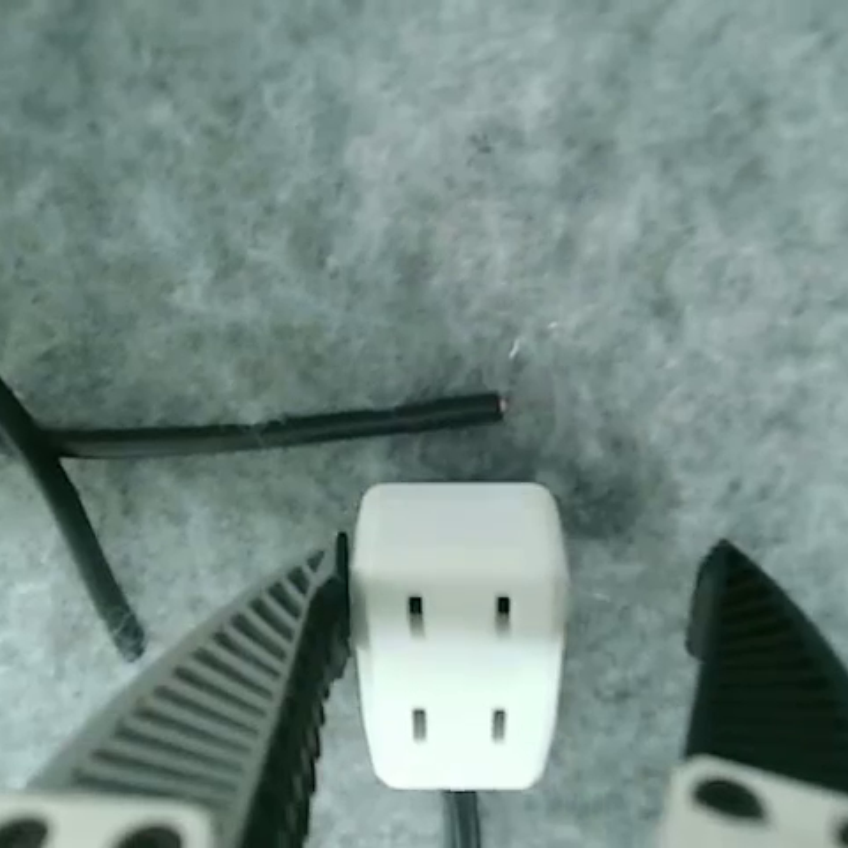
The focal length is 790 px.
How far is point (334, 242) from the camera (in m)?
0.120
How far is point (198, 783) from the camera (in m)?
0.078
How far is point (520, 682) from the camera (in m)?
0.113
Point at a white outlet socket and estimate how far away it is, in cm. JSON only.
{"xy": [454, 672], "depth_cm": 11.2}
